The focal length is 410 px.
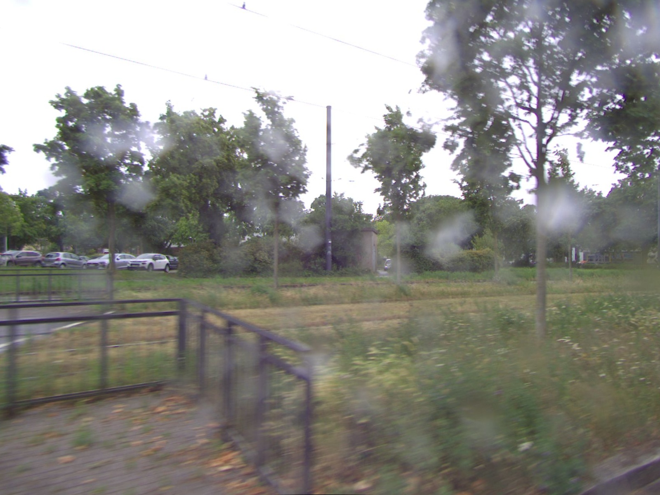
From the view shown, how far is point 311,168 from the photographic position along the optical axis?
14610 millimetres

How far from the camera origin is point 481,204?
18.7m

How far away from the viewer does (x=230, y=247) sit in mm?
25432

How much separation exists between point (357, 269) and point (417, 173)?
1296cm

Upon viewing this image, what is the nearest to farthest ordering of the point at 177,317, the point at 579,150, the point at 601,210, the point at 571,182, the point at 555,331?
the point at 579,150 < the point at 555,331 < the point at 177,317 < the point at 571,182 < the point at 601,210

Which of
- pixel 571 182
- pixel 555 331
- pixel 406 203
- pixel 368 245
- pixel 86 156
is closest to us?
pixel 555 331

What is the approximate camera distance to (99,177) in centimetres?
1964

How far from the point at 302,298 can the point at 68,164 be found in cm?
1481

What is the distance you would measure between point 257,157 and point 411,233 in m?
19.7

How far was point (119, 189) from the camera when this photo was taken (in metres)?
20.6

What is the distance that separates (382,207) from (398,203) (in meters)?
0.94

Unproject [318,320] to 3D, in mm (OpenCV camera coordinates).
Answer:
(-260, 1521, 8747)

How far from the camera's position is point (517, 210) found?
55.1 metres

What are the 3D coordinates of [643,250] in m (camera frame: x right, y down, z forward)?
(48.09, 0.48, 62.77)

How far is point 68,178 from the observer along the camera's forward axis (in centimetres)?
1960

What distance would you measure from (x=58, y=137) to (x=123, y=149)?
2989mm

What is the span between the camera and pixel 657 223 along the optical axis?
52.8m

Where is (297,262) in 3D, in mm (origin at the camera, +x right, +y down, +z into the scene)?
(-2162, 984, 26787)

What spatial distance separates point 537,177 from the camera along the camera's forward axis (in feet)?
17.7

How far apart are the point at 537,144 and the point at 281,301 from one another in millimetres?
8249

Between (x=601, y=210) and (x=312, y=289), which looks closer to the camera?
(x=312, y=289)

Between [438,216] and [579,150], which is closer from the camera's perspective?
[579,150]
